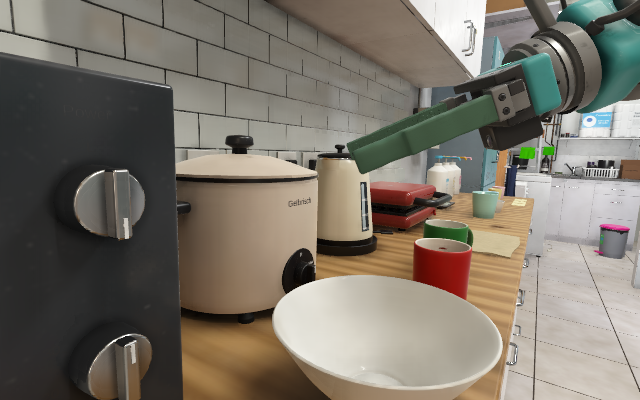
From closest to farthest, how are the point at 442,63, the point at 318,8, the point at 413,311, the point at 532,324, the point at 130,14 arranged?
the point at 413,311 → the point at 130,14 → the point at 318,8 → the point at 442,63 → the point at 532,324

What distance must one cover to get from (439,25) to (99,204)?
1.17 m

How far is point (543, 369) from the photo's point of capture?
1.82 meters

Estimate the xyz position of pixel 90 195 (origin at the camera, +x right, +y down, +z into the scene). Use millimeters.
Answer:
(-119, -2, 176)

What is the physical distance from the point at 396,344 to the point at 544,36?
0.30 m

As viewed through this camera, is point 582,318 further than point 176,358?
Yes

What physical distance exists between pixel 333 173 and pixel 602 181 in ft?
16.50

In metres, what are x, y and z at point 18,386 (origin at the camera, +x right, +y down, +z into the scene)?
(-0.156, 0.097, 0.176)

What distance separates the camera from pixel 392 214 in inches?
39.25

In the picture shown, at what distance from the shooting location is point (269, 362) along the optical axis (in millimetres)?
364

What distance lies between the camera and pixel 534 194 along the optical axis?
12.508 feet

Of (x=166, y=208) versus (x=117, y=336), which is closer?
(x=117, y=336)

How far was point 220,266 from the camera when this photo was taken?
0.43m

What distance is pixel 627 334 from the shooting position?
7.260 ft

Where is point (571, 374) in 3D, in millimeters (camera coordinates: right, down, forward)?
(1322, 917, 1786)

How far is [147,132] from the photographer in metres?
0.22

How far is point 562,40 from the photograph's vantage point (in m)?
0.24

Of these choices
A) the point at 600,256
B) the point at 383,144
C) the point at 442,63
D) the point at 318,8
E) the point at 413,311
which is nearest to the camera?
the point at 383,144

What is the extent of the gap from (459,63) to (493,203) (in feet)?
2.00

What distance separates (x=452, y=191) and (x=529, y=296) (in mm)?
1621

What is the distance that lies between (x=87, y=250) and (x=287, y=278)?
0.955 feet

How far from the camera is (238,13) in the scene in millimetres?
792

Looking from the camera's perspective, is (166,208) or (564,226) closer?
(166,208)
